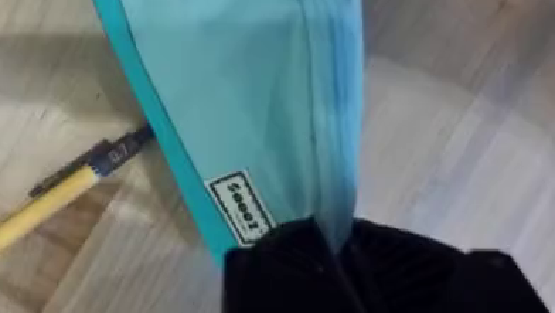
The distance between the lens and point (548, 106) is 315 millimeters.
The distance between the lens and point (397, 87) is 285 millimeters.
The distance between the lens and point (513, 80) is 307 millimeters.
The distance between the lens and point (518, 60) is 307 millimeters.
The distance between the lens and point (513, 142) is 310 millimeters.
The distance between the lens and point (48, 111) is 229 millimeters.
